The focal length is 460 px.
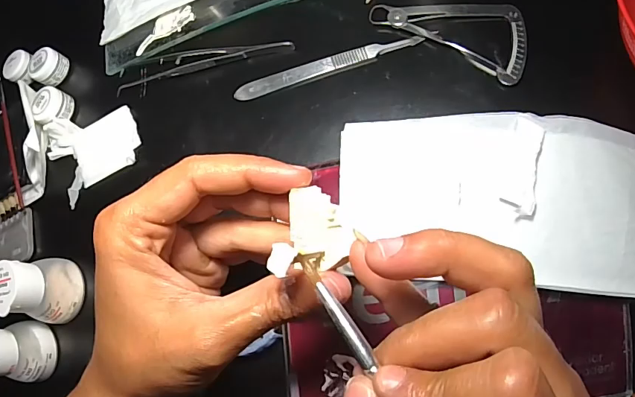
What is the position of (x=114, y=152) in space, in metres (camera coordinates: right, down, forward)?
(-0.149, -0.039, 0.320)

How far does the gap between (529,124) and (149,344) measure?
225 mm

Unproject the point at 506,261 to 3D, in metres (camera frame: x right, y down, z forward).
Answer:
(0.061, 0.016, 0.136)

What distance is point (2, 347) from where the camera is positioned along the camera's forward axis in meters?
0.248

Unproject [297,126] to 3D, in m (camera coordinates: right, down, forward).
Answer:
(-0.011, -0.045, 0.289)

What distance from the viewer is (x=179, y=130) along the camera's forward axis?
313 millimetres

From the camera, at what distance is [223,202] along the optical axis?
0.653ft

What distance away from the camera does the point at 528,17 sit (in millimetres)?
263

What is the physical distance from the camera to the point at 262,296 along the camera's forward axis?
174 millimetres

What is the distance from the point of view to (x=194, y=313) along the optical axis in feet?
0.562

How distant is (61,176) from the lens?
0.333 meters

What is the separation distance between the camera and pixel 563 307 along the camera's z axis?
0.212 metres

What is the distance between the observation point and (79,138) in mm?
332

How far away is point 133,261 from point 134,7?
0.886 ft

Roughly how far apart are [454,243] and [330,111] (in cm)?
16.5
